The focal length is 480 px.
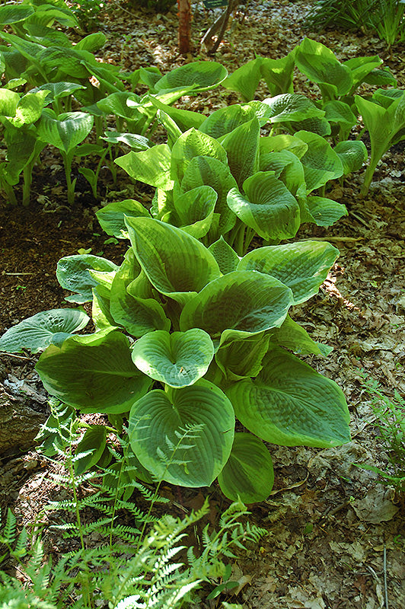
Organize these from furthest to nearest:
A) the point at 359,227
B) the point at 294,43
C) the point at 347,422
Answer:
the point at 294,43, the point at 359,227, the point at 347,422

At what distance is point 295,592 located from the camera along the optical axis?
1225 millimetres

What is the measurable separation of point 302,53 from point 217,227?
4.71 ft

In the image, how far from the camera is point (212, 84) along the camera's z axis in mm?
2453

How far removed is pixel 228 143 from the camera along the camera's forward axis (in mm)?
1810

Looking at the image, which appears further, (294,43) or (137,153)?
(294,43)

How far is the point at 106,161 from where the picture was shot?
2666mm

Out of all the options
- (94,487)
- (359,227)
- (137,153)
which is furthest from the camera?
(359,227)

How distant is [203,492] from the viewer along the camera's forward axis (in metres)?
1.40

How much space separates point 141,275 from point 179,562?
75 centimetres

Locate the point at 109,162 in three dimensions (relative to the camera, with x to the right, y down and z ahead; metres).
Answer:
(-0.52, -0.79, 2.65)

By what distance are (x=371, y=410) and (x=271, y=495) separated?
502mm

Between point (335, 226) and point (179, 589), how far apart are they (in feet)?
6.69

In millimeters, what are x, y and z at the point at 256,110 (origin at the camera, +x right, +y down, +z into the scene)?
(229, -828, 2039)

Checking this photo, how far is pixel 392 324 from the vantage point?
2.03 metres

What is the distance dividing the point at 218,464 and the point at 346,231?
1.74 meters

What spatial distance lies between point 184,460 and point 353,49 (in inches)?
153

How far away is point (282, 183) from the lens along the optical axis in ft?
5.67

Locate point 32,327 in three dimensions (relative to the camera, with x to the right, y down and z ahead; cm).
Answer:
(-51, 7, 142)

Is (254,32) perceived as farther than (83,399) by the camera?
Yes

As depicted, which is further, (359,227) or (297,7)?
(297,7)

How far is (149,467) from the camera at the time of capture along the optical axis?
104cm

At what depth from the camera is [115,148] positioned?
275 centimetres
